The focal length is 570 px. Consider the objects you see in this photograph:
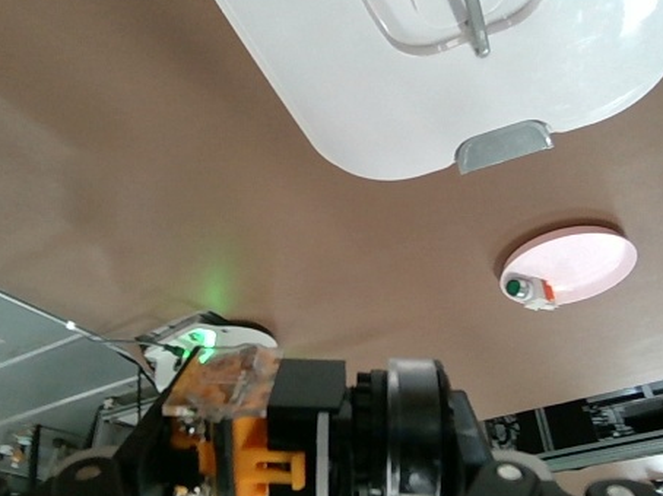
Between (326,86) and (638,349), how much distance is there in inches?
37.92

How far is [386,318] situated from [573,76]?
24.05 inches

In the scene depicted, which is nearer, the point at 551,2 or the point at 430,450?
the point at 430,450

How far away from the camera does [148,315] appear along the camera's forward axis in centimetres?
85.9

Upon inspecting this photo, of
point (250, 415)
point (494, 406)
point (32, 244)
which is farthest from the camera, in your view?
point (494, 406)

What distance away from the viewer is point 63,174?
0.603 metres

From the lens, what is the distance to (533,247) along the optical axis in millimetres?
731

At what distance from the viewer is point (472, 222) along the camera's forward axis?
0.699m

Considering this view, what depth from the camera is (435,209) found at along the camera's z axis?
2.220ft

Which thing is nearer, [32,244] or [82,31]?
[82,31]

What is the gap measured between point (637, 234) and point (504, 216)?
0.197 metres

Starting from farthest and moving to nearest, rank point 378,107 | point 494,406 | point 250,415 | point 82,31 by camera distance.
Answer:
point 494,406 > point 82,31 > point 378,107 > point 250,415

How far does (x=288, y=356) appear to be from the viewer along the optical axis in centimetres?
99.6

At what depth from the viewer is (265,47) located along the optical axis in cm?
30.7

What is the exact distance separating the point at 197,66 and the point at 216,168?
13.1 centimetres

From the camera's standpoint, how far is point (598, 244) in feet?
2.406

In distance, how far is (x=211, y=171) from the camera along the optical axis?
0.606m

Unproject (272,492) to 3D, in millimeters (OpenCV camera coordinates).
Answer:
(-13, 53, 127)

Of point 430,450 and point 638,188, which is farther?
point 638,188

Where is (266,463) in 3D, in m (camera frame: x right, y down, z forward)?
(-0.014, 0.047, 0.128)

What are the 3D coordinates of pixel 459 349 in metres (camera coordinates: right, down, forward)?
(0.226, 0.179, 1.005)

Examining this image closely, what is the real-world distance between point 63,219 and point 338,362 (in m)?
0.610

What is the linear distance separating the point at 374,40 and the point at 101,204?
44.8 centimetres
